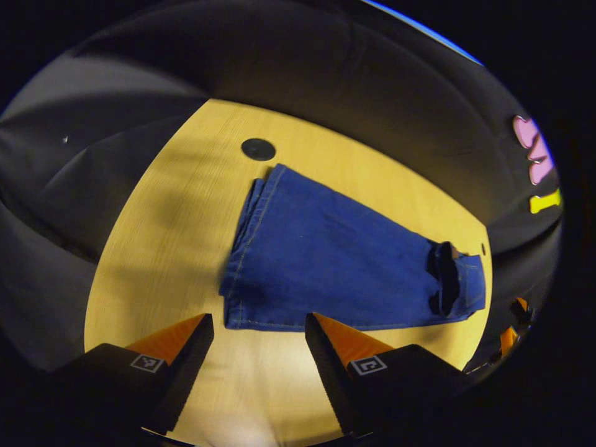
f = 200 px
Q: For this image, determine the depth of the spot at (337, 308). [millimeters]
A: 228
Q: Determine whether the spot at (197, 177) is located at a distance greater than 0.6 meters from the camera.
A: No
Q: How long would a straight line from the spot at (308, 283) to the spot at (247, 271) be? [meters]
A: 0.074
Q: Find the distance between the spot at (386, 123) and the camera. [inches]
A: 12.0
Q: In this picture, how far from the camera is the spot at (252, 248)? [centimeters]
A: 22.3
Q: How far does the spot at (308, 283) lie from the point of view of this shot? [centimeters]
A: 22.9
